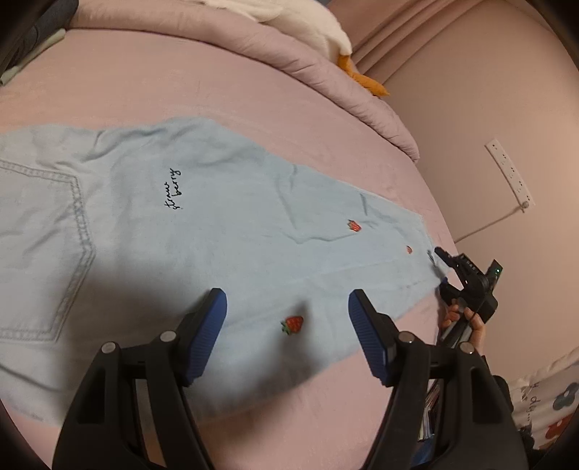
Pixel (350, 367) is at a depth of 16 cm.
The depth of pixel (381, 58) is 104 cm.
Pixel (206, 222) lies at a distance from pixel (346, 341) of about 15 cm.
